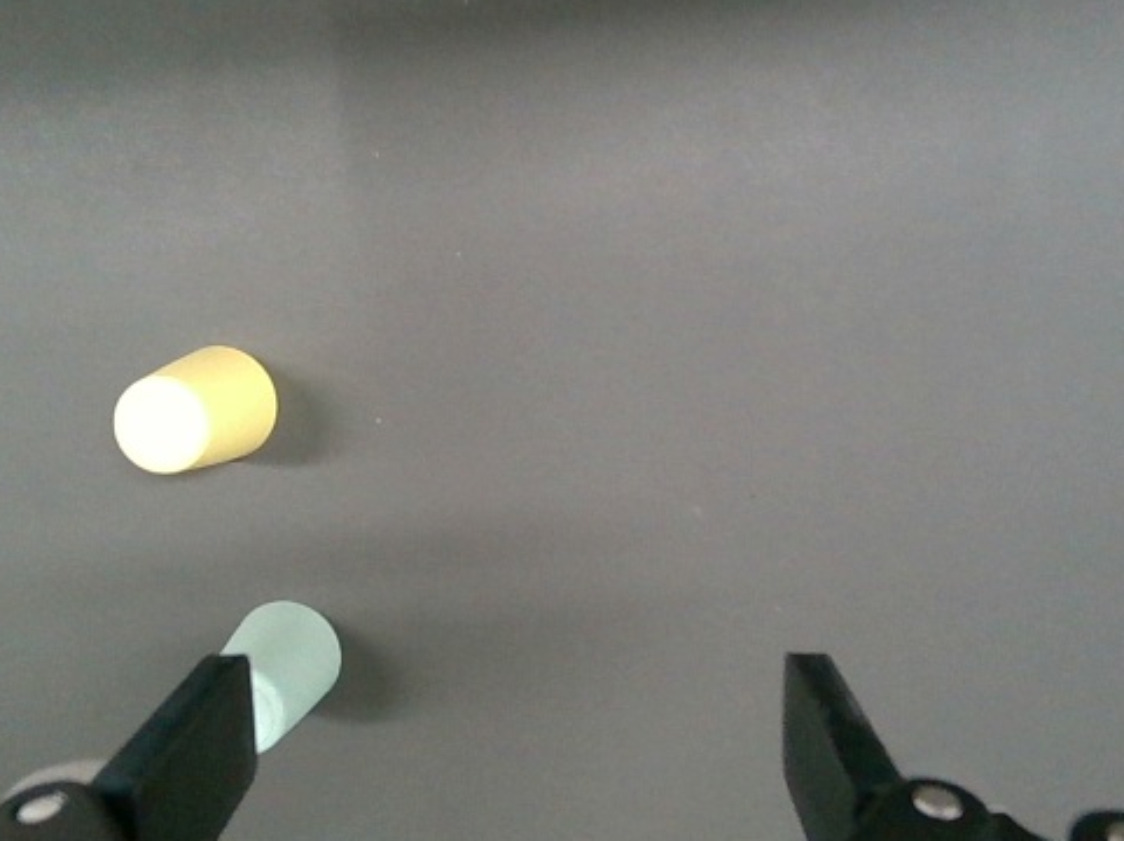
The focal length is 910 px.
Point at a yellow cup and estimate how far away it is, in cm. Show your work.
Location: (197, 412)
Edges: (118, 437), (271, 386)
Size in the image = √((271 − 118)² + (437 − 386)²) = 161 px
Actual size ≈ 10.0 cm
Distance from the camera = focal length × actual size ÷ size in the image = 910 × 10.0 ÷ 161 = 56.5 cm
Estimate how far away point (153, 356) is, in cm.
59.8
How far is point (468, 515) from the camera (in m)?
0.603
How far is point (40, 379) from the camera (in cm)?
60.3
